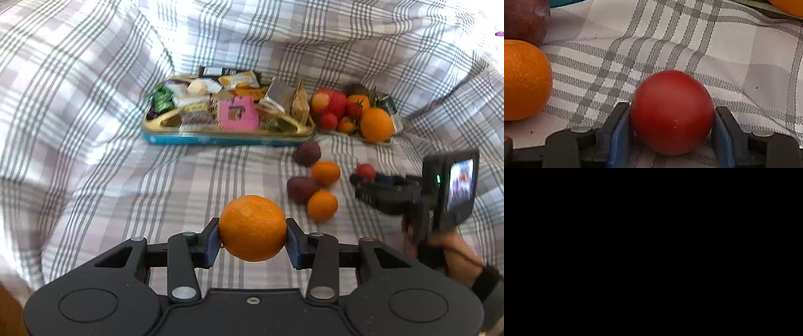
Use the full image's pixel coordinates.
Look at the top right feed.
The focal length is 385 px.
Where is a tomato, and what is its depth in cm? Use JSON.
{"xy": [671, 112], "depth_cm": 12.7}
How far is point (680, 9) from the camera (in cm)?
22.8
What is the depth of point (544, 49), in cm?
19.7
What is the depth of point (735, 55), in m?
0.20
